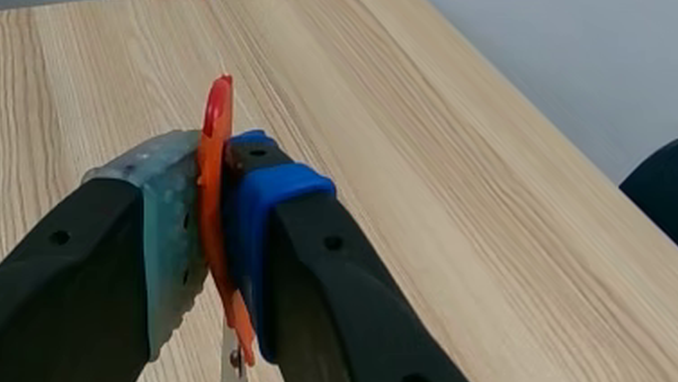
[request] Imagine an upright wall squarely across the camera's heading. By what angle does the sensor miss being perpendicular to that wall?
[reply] 46°
